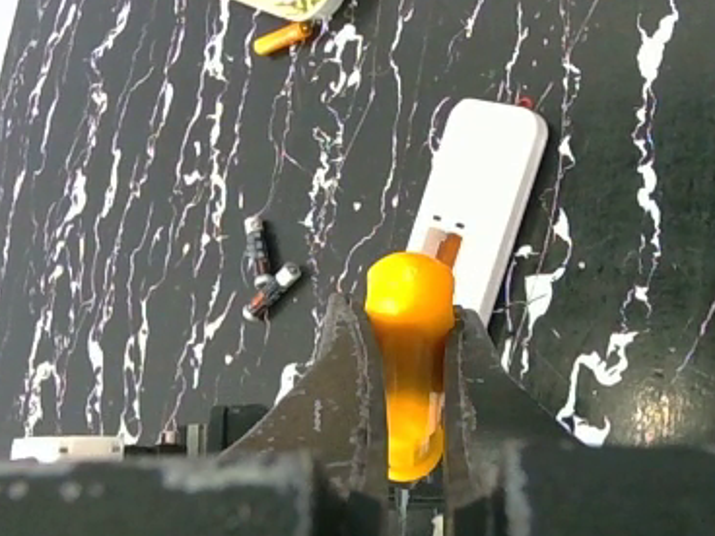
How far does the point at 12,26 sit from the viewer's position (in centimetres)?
81.4

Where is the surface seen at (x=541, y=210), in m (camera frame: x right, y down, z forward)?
(0.078, -0.024, 0.316)

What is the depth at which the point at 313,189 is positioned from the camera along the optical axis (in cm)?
42.5

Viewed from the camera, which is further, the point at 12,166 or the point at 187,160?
the point at 12,166

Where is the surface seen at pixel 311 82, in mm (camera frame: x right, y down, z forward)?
(-26, -108, 442)

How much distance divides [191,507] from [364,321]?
0.323 feet

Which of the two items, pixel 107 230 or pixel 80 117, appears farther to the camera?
pixel 80 117

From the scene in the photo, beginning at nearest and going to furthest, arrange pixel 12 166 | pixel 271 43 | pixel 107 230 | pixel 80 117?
pixel 271 43
pixel 107 230
pixel 80 117
pixel 12 166

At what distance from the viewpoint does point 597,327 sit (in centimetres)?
29.0

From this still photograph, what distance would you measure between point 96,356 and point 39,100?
11.43 inches

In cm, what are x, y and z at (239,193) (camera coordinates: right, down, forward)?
(-7.1, -4.6, 47.3)

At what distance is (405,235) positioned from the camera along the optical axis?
1.216ft

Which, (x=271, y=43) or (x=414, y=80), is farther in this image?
(x=271, y=43)

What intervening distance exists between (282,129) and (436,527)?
0.794 feet

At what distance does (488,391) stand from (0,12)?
0.878 meters

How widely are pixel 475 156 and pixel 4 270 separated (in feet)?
1.737

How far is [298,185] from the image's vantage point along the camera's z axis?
0.434 metres

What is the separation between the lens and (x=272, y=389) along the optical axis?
0.422 meters

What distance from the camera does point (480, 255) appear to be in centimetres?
31.4

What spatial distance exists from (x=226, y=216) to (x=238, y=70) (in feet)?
0.321

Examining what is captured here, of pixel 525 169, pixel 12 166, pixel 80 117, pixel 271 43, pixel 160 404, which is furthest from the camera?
pixel 12 166

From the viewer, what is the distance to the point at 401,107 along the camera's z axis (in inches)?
15.18

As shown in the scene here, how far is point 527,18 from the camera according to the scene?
33.7 centimetres
